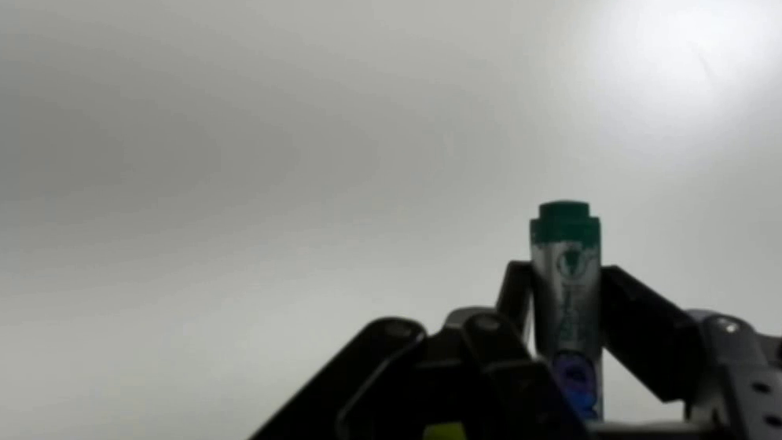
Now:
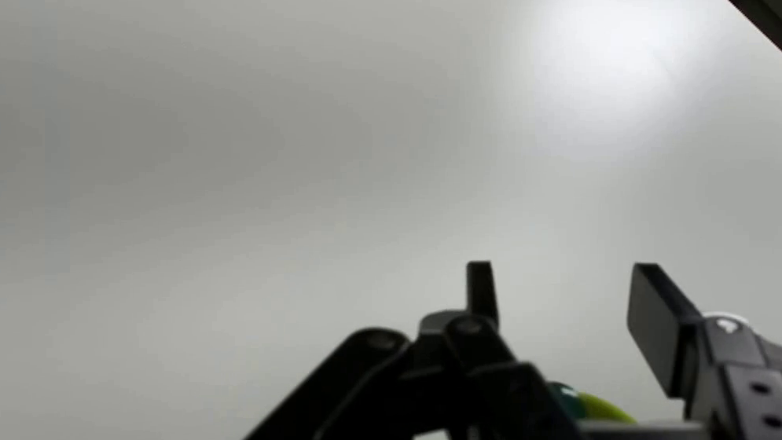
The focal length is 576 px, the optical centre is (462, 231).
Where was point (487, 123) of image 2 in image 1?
[499, 123]
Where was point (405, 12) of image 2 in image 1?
[432, 4]
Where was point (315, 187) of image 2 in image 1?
[306, 177]
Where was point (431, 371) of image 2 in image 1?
on the gripper
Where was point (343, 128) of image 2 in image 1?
[345, 119]
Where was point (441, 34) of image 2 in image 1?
[466, 28]
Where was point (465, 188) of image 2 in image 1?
[462, 189]
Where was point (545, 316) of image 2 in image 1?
hidden
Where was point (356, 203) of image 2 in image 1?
[344, 195]
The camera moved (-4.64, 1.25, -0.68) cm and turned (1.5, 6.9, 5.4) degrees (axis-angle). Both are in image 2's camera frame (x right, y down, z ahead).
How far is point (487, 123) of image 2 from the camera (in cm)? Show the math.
Match in image 1: (499, 123)
Lens distortion: small
Without the rotation = (499, 123) rotated by (-1.5, -6.9, -5.4) degrees = (420, 139)
Shift in x = 420 − 487 = -67 px
Pixels from centre = 420 − 462 = -42 px
Depth = (focal length × move right − pixels from centre × move ahead) / shift = (576 × (-4.64) − (-42) × (-0.68)) / (-67) = (-2672.64 − 28.56) / (-67) = -2701.2 / (-67) = 40.3 cm
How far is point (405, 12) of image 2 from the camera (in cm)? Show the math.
Match in image 1: (432, 4)
Lens distortion: small
Without the rotation = (432, 4) rotated by (-1.5, -6.9, -5.4) degrees = (342, 25)
Shift in x = 342 − 405 = -63 px
Pixels from centre = 342 − 462 = -120 px
Depth = (focal length × move right − pixels from centre × move ahead) / shift = (576 × (-4.64) − (-120) × (-0.68)) / (-63) = (-2672.64 − 81.6) / (-63) = -2754.24 / (-63) = 43.7 cm
